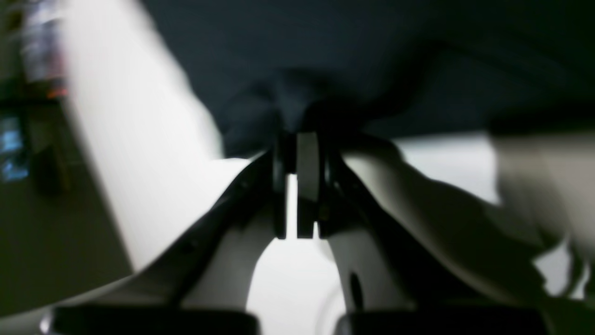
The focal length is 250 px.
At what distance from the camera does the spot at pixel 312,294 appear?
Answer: 6.7 inches
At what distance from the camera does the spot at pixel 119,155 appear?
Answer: 17.2 inches
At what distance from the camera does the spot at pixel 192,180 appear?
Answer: 10.3 inches
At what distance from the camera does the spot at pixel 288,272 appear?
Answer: 7.2 inches
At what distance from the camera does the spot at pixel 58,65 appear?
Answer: 22.5 inches
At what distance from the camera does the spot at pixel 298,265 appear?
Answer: 6.9 inches
